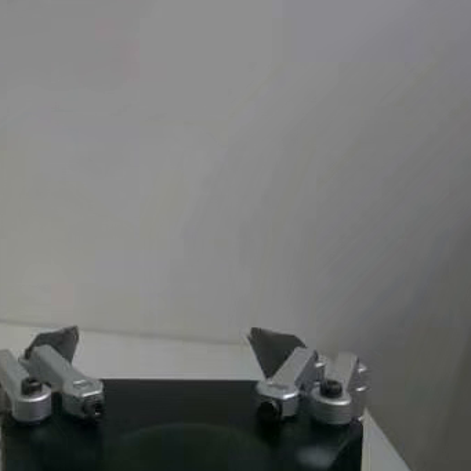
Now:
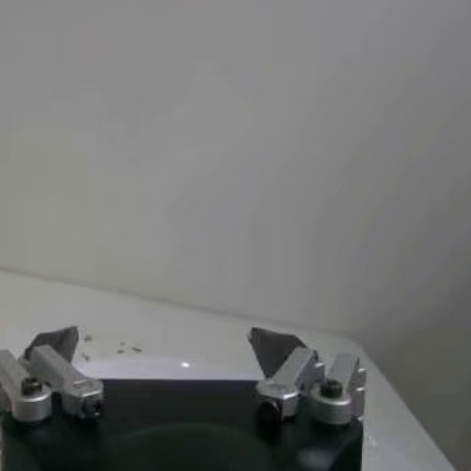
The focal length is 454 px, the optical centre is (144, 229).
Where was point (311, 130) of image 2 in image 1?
[270, 164]
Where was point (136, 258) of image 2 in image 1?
[120, 297]
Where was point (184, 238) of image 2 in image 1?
[164, 273]
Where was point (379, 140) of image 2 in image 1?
[333, 167]
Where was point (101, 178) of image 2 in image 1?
[80, 225]
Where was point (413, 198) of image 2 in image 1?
[370, 216]
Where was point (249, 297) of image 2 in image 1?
[230, 322]
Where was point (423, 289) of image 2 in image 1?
[388, 298]
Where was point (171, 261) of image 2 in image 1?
[154, 296]
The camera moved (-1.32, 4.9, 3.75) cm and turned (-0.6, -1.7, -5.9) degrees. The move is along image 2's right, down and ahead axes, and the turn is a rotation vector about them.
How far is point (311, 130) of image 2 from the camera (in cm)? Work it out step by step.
Same point in image 1: (270, 164)
Lens distortion: small
Corrected for the turn = (270, 164) rotated by (0.6, 1.7, 5.9) degrees = (291, 173)
Parallax in y = 173 - 130 = 43 px
Pixels from centre = 173 - 229 = -56 px
Depth = (focal length × move down - pixels from centre × move ahead) / parallax = (454 × 4.9 - (-56) × 3.75) / 43 = (2224.6 - (-210)) / 43 = 2434.6 / 43 = 56.6 cm
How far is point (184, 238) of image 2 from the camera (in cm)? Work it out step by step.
Same point in image 1: (164, 273)
Lens distortion: small
Corrected for the turn = (164, 273) rotated by (0.6, 1.7, 5.9) degrees = (173, 271)
Parallax in y = 271 - 238 = 33 px
Pixels from centre = 271 - 229 = 42 px
Depth = (focal length × move down - pixels from centre × move ahead) / parallax = (454 × 4.9 - 42 × 3.75) / 33 = (2224.6 - 157.5) / 33 = 2067.1 / 33 = 62.6 cm
